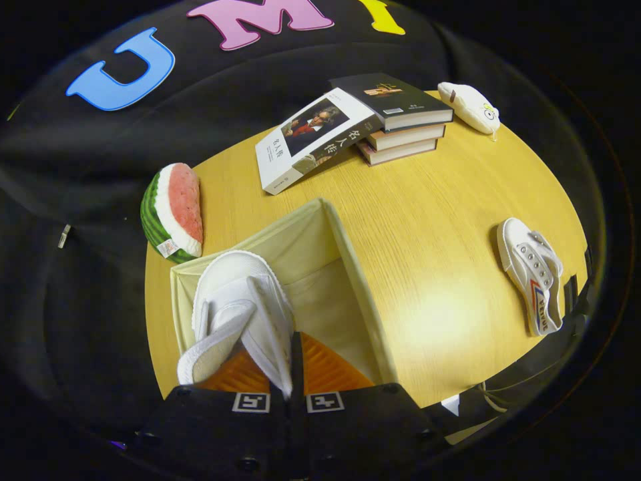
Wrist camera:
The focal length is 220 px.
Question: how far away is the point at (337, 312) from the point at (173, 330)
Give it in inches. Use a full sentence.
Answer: The straight-line distance between the point at (173, 330) and the point at (337, 312) is 15.2 inches.

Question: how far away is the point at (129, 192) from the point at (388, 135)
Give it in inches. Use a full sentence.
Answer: The straight-line distance between the point at (388, 135) and the point at (129, 192) is 31.4 inches.

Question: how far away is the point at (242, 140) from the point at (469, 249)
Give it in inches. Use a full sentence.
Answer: The straight-line distance between the point at (469, 249) and the point at (242, 140) is 27.5 inches.

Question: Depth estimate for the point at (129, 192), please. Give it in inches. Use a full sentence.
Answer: The image puts the point at (129, 192) at a depth of 20.8 inches.

